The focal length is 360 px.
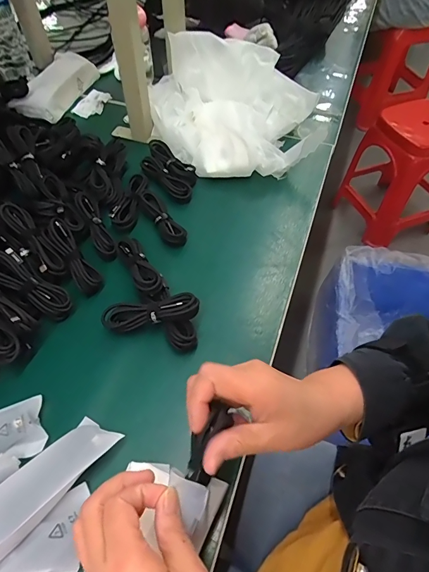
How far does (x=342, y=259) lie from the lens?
1.125 m

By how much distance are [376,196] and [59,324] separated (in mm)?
1710

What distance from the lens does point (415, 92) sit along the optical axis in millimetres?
2027

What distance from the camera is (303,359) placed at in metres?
1.194

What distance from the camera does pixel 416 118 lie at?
1.210 metres

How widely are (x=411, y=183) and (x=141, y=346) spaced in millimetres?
1246

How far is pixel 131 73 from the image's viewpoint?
561 mm

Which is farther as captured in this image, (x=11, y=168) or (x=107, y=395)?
(x=11, y=168)

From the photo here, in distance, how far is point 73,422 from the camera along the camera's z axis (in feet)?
1.249

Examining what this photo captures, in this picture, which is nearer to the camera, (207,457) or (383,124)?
(207,457)

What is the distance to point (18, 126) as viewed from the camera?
551 millimetres

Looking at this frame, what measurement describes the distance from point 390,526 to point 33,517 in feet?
0.885

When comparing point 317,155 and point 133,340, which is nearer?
point 133,340

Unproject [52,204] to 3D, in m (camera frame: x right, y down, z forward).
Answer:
(-0.215, -0.108, 0.481)

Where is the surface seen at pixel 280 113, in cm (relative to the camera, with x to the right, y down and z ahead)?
(11.6, -30.2, 63.7)

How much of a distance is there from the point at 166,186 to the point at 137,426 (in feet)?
1.161

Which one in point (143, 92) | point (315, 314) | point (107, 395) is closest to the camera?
point (107, 395)

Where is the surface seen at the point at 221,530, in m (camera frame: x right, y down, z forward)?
(0.007, 0.220, 0.327)

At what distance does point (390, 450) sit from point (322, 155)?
0.474 m

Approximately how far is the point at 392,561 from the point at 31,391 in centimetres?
36.1

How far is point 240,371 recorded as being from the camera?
0.266 m

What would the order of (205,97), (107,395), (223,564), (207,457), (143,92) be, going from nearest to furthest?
(207,457) → (107,395) → (223,564) → (143,92) → (205,97)

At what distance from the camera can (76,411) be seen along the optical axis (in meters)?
0.389
